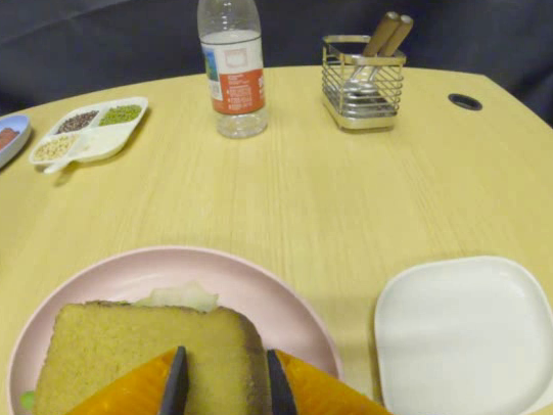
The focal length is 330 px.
depth of the pink plate @ 292,310
a) 39.0 cm
b) 18.0 cm
c) 57.3 cm
d) 26.5 cm

b

depth of the white square tray @ 465,340
a) 17.4 cm
b) 10.6 cm
c) 6.4 cm

a

depth of the wooden table @ 353,187
a) 15.1 cm
b) 30.1 cm

b

depth of pixel 101,347
a) 21.6 cm
b) 6.7 cm
c) 12.0 cm
d) 38.7 cm

c

depth of pixel 398,3
a) 55.3 cm
b) 20.6 cm
c) 33.8 cm

a

